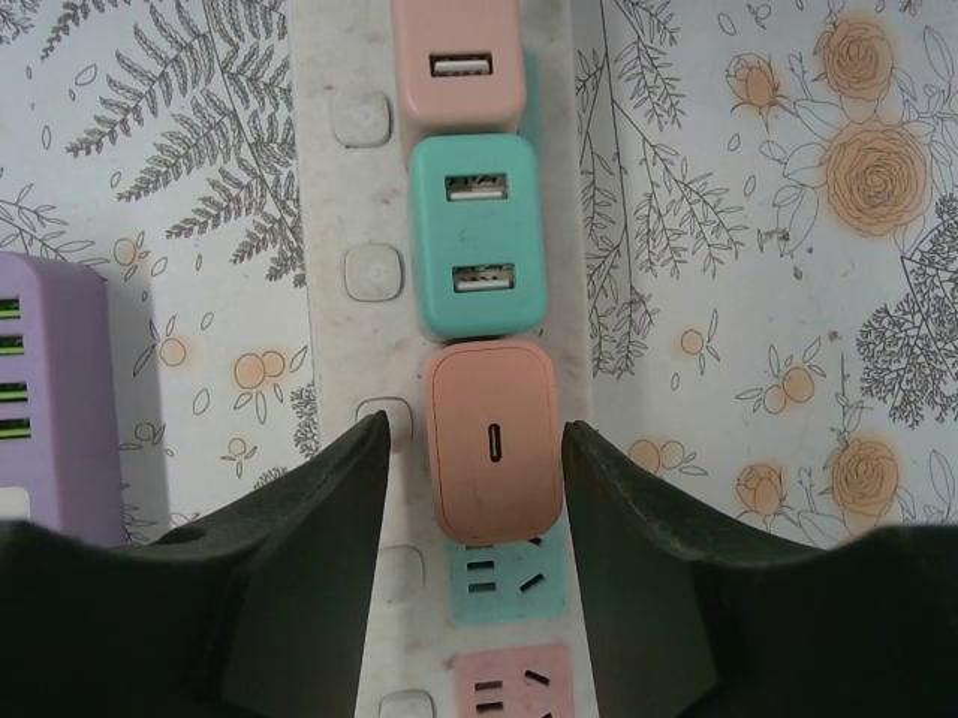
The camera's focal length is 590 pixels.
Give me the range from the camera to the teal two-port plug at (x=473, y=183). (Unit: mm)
approximately 118 millimetres
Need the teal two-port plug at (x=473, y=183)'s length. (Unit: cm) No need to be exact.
approximately 4 centimetres
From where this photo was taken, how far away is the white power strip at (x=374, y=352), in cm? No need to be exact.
approximately 16 centimetres
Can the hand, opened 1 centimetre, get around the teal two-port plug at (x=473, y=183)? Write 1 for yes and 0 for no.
0
